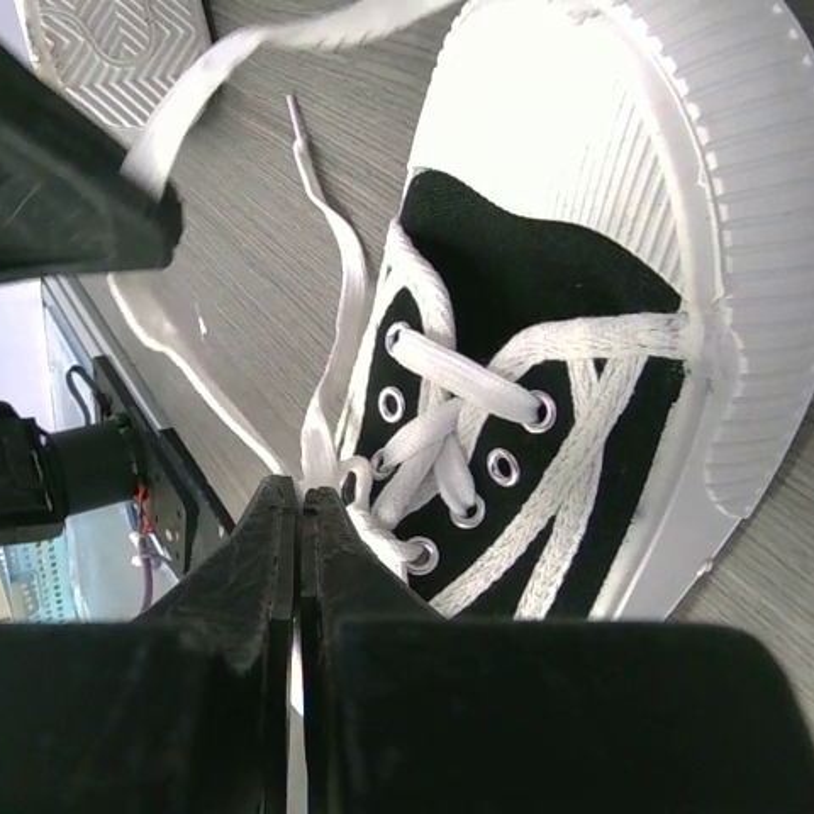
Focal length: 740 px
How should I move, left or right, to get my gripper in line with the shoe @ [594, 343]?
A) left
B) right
B)

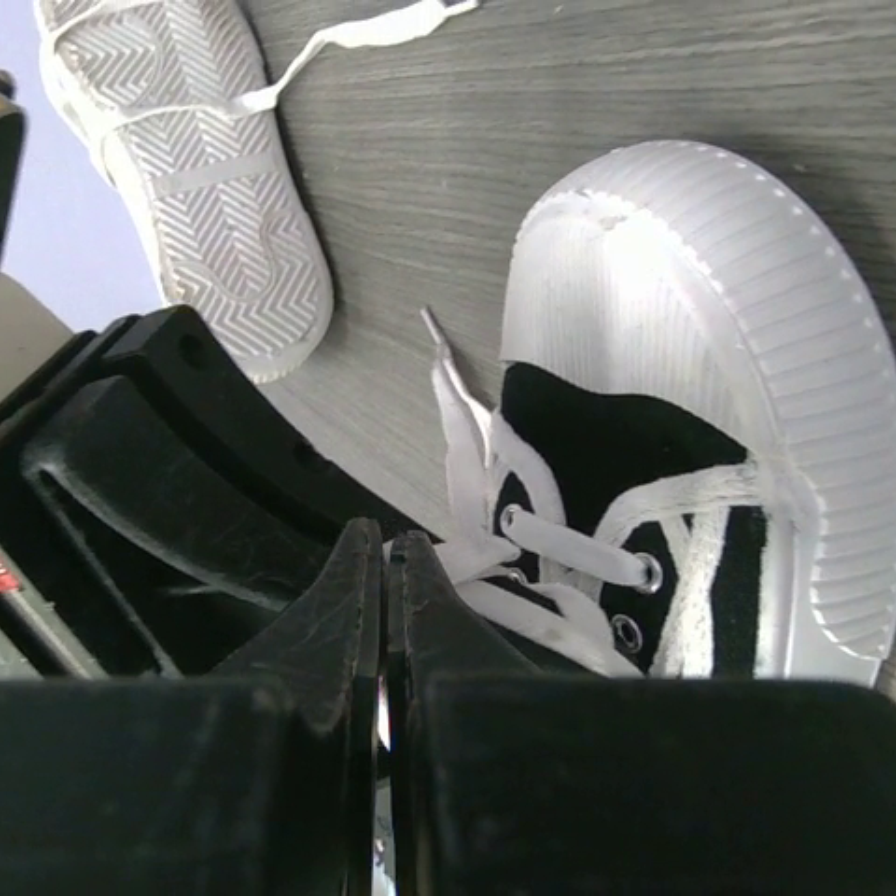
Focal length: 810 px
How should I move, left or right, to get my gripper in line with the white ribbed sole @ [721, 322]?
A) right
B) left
A)

